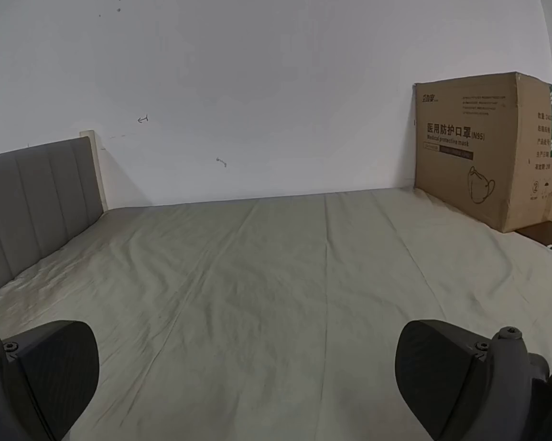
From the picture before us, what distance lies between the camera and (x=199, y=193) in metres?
1.16

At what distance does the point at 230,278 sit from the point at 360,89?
964mm

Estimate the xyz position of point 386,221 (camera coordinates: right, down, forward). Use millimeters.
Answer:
(360, 10, 840)

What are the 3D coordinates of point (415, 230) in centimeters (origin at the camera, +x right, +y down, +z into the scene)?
(42.5, 3.8, 76.3)

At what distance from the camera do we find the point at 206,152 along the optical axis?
1.10m

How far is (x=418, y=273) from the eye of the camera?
0.56 m

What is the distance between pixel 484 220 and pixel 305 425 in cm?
87.4

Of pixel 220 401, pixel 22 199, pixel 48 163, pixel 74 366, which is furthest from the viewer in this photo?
pixel 48 163

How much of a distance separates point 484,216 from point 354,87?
74.2 cm

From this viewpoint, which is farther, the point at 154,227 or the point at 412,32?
the point at 412,32

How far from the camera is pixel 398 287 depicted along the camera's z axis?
52.2 cm

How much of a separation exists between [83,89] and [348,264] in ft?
4.22

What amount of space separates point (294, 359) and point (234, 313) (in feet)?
0.49

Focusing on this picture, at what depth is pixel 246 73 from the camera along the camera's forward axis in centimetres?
99.5

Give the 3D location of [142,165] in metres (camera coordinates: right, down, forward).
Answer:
(-0.595, -0.237, 1.090)

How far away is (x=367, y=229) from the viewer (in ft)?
2.60

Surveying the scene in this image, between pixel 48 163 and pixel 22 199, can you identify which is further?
pixel 48 163

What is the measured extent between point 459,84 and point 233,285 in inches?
40.27

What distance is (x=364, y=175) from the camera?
1200 millimetres

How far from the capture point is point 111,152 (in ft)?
3.44

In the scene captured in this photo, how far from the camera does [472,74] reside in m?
1.05

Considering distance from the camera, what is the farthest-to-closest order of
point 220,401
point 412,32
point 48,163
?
1. point 412,32
2. point 48,163
3. point 220,401

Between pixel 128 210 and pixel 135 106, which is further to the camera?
pixel 128 210
